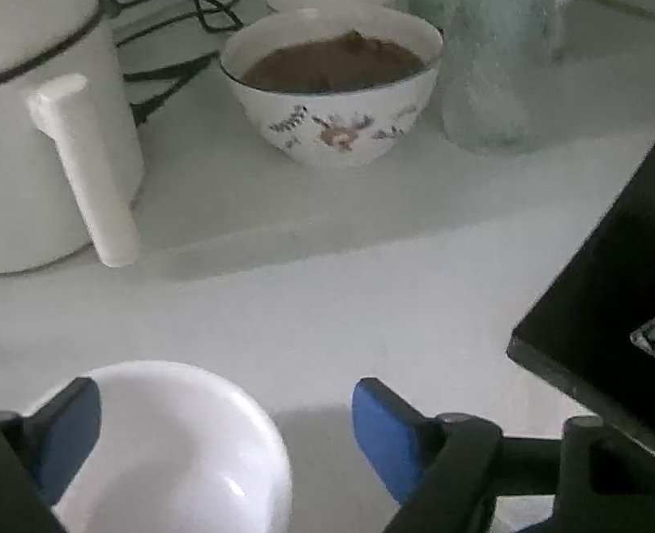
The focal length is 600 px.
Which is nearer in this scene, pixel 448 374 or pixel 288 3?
pixel 448 374

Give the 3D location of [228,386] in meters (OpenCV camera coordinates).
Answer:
(-0.037, 0.046, 0.221)

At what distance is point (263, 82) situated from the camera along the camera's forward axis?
390 mm

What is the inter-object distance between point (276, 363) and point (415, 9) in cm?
34.8

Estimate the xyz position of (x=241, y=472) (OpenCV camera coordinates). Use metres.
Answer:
(-0.033, 0.084, 0.230)

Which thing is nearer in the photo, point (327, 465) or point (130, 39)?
point (327, 465)

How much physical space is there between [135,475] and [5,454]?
0.182m

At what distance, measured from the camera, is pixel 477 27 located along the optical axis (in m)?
0.363

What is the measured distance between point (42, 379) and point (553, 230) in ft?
0.994

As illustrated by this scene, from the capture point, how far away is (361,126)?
1.139 feet

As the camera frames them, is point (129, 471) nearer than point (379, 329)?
Yes

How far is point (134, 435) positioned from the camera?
0.773 ft

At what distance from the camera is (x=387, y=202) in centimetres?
37.1

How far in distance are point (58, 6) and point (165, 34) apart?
0.351 meters

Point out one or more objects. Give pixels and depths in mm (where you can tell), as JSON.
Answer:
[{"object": "patterned ceramic bowl", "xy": [331, 84]}, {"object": "ribbed clear glass", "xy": [494, 44]}, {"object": "small white bowl", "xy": [173, 457], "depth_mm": 242}]

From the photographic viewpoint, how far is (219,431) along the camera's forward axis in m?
0.227

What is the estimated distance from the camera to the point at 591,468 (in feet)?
0.261

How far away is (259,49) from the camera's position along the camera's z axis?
0.412m
